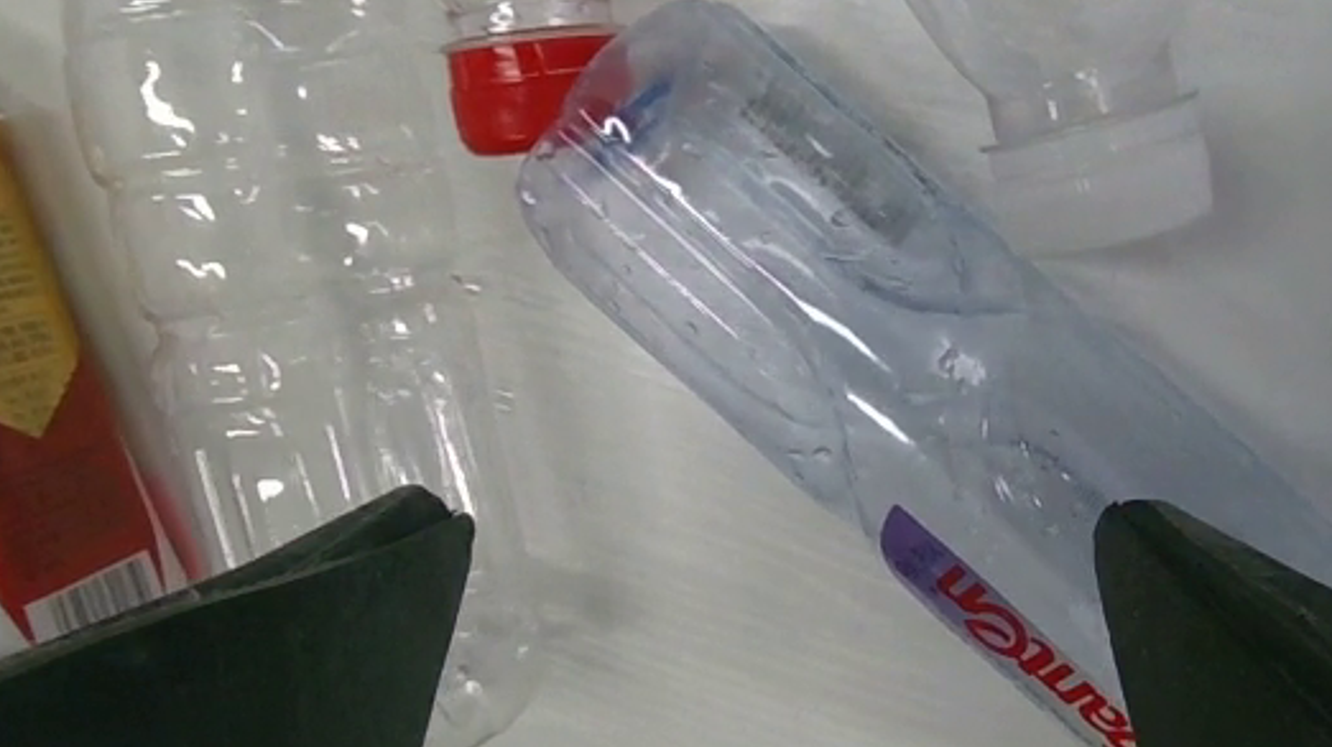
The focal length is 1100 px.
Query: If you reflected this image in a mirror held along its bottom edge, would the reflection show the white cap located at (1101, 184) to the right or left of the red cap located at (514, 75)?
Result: Right
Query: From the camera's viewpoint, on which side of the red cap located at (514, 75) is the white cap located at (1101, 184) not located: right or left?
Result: Left
